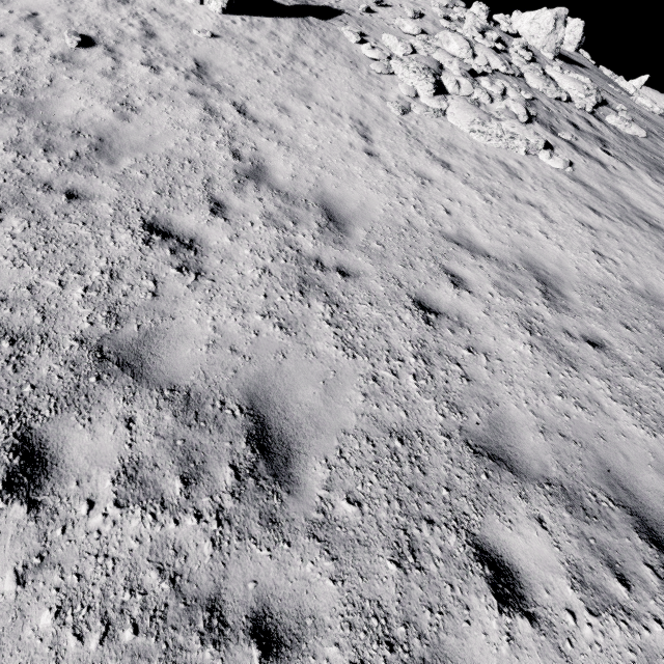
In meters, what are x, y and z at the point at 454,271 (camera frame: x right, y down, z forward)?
(2.15, -1.06, 5.82)

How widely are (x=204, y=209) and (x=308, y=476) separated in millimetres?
4378

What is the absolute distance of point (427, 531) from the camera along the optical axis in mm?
3061

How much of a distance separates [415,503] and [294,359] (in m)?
1.98

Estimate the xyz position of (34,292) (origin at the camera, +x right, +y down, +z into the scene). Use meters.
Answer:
(-3.39, -0.46, 3.79)

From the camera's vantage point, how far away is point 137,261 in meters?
4.38

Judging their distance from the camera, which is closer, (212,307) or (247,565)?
(247,565)

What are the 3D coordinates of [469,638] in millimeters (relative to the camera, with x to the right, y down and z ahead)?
(1084, 2419, 2619)

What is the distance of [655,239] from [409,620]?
10.6 metres

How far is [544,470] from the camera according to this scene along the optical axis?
370 cm

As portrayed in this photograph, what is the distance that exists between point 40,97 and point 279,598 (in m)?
8.98

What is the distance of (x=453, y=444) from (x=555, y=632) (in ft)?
5.36

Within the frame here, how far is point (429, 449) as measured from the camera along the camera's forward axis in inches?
142

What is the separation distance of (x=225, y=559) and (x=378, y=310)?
3360 mm

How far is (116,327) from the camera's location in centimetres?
373

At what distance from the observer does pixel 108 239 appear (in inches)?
177

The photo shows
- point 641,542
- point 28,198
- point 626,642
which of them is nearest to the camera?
point 626,642

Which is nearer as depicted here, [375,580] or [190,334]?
[375,580]

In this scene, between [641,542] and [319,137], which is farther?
[319,137]

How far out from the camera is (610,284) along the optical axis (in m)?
6.66

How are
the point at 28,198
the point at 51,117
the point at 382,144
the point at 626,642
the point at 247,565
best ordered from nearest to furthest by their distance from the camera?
the point at 247,565 → the point at 626,642 → the point at 28,198 → the point at 51,117 → the point at 382,144

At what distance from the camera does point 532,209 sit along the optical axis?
784 centimetres

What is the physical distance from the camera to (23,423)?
292 cm
